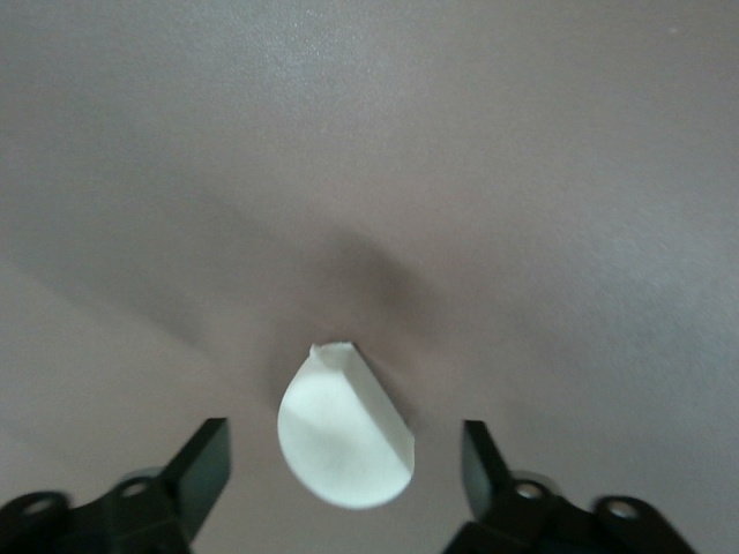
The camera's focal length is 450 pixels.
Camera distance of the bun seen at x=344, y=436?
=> Roughly 16.8 cm.
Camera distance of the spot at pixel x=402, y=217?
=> Roughly 17.4 cm.
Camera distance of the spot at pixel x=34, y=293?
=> Roughly 20.1 cm.
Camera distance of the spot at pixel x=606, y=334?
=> Roughly 17.6 cm.
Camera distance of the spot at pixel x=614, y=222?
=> Roughly 16.5 cm.
